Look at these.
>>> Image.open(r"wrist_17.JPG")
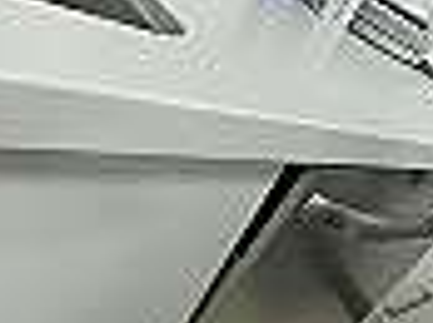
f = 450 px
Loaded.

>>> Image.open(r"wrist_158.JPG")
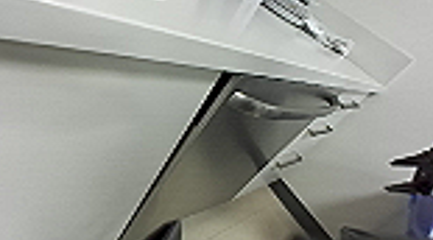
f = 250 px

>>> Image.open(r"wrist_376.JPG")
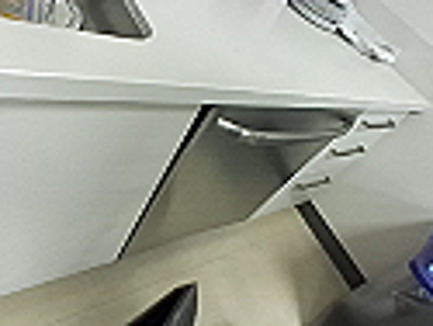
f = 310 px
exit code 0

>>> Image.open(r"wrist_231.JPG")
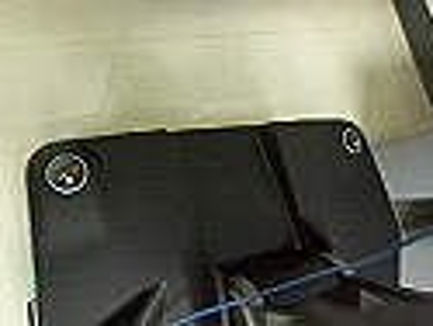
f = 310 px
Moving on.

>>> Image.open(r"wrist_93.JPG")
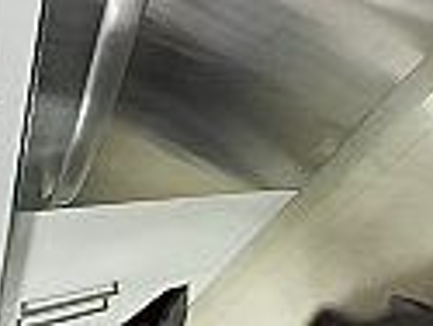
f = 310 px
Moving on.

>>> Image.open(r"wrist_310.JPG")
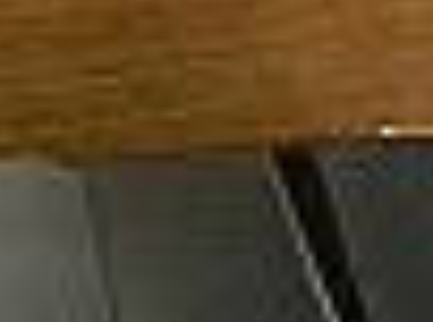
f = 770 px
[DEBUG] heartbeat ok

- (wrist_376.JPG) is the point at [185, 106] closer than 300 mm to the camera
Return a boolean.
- false
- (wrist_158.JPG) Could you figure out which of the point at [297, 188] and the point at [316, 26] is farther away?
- the point at [297, 188]
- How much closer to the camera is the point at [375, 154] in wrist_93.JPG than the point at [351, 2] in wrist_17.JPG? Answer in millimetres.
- 141 mm
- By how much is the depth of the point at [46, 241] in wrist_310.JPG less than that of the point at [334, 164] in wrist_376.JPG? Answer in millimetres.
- 910 mm
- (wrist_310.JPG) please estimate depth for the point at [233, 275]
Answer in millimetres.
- about 571 mm
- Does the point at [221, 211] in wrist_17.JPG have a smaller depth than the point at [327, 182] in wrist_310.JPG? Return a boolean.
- true
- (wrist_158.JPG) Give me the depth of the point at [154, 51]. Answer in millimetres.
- about 294 mm
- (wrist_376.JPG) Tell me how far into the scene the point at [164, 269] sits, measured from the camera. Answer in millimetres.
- about 1274 mm
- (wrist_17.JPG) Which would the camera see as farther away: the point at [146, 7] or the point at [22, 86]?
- the point at [146, 7]
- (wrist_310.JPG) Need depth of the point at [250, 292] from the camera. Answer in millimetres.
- about 569 mm
